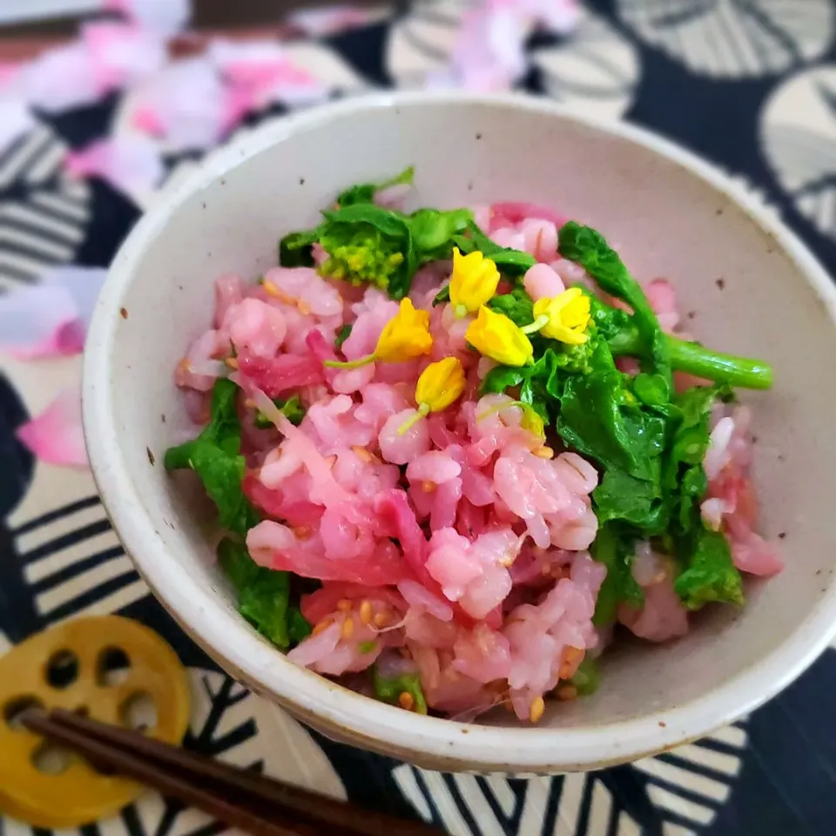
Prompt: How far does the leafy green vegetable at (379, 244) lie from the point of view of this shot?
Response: 222 millimeters.

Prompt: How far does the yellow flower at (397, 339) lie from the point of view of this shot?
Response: 203 millimeters.

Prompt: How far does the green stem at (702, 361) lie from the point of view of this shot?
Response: 218 millimeters.

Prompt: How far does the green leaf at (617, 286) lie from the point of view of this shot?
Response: 217 millimeters.

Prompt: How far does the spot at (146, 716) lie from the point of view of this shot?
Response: 222 millimeters.

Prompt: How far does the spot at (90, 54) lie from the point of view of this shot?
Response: 320 millimeters.

